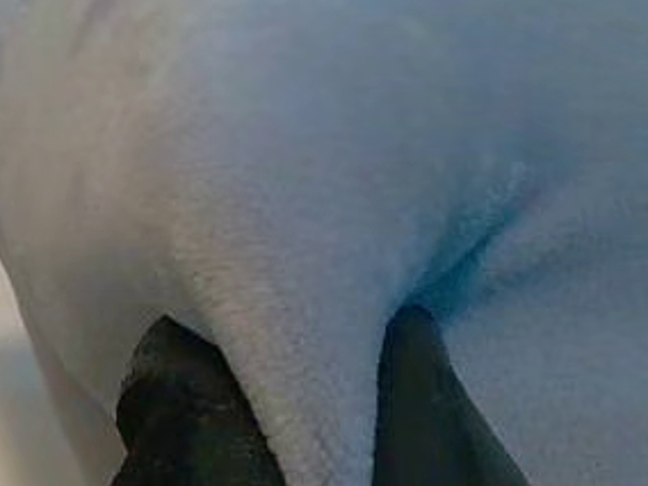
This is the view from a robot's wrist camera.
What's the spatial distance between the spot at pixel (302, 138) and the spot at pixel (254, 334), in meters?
My estimate is 0.022 m.
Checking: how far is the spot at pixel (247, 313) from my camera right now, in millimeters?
Close to 70 mm.
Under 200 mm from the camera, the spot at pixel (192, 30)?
yes
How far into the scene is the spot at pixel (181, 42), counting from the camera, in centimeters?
The spot at pixel (181, 42) sits about 10.1 cm away.
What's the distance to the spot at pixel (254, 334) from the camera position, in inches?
Roughly 2.7 in from the viewpoint.
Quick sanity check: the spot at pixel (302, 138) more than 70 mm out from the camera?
yes
